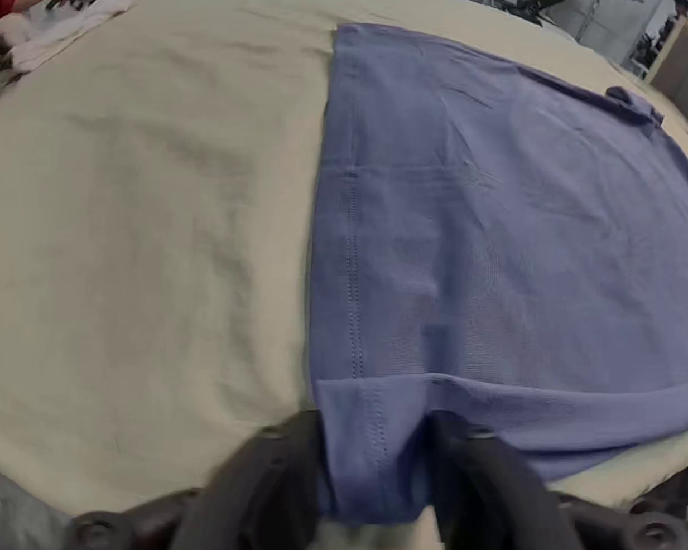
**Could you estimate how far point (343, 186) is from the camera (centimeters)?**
18

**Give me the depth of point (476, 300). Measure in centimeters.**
16

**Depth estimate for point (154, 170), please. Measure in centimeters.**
17

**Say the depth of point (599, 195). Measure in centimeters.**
20

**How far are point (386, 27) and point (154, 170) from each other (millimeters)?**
339

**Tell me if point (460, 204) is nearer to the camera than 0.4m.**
Yes

